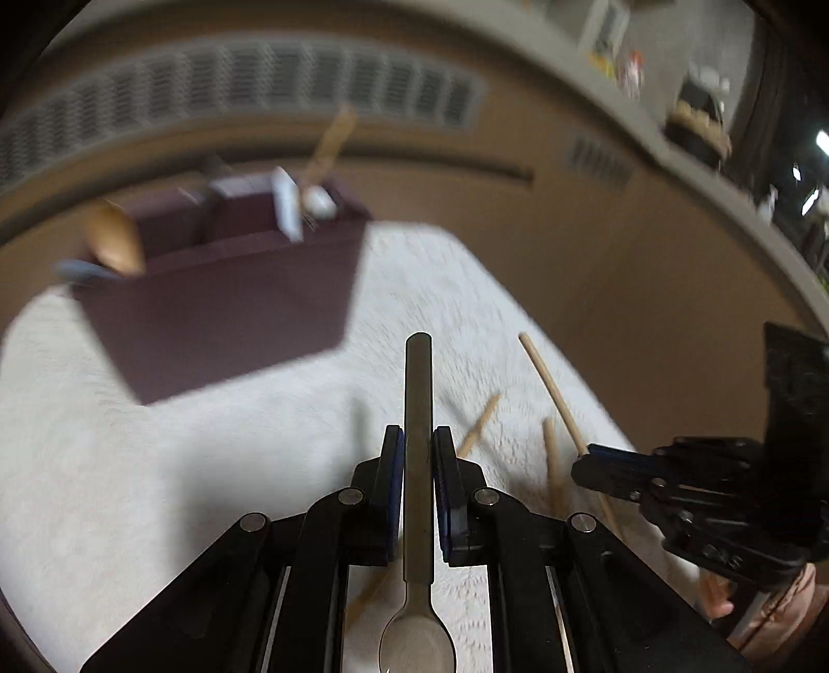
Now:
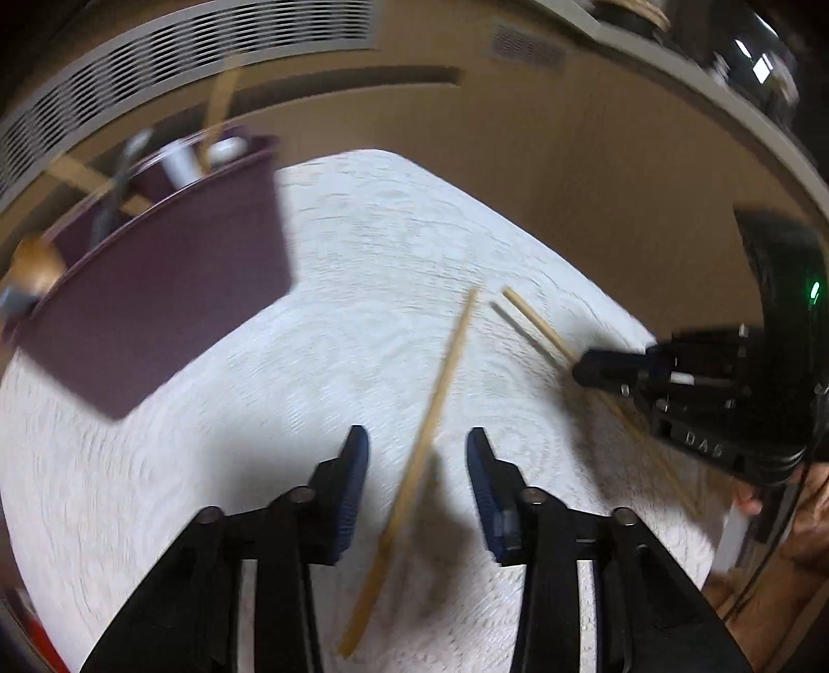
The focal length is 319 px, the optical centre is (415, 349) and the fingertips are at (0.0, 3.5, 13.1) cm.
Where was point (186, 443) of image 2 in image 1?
[209, 451]
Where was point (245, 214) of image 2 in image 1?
[325, 272]
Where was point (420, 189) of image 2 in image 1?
[471, 283]
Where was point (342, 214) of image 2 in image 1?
[399, 291]
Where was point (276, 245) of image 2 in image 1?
[341, 306]
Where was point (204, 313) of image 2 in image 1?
[257, 343]
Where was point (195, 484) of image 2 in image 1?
[207, 491]
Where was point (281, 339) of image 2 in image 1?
[320, 392]
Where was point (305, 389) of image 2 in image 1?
[330, 443]
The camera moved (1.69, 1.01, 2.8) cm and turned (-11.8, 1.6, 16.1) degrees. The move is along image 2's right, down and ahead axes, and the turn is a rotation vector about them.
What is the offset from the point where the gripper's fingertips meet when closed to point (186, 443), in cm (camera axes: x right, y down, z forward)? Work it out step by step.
In image 1: (209, 451)
Lens distortion: too large to triangulate
Depth ≈ 14.5 cm
Right of the camera ≈ -13.3 cm
Down from the camera ≈ 5.5 cm
Offset = (right, down, depth) − fingertips = (-13.3, 5.5, 14.5) − (0.0, 3.5, 13.1) = (-13.3, 2.0, 1.4) cm
Between the fingers? no
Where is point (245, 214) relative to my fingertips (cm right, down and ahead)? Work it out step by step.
In image 1: (325, 272)
Lens distortion: too large to triangulate
Depth ≈ 15.7 cm
Right of the camera ≈ -10.1 cm
Down from the camera ≈ -8.0 cm
Offset = (right, down, depth) − fingertips = (-10.1, -8.0, 15.7) − (0.0, 3.5, 13.1) = (-10.1, -11.5, 2.6) cm
Between the fingers? no
